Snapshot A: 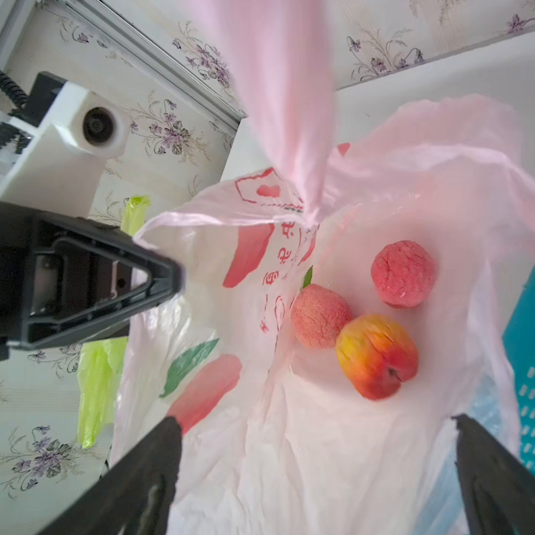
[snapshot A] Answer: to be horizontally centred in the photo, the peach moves left.
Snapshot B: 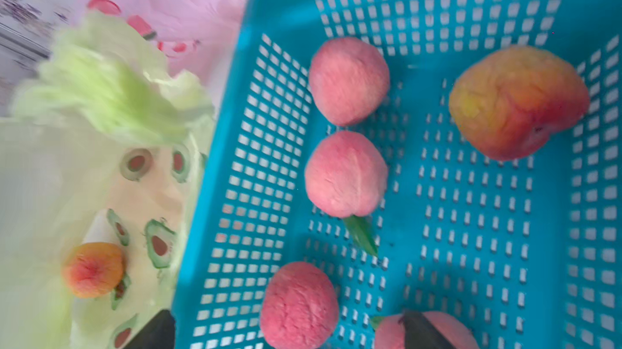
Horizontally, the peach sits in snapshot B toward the left.
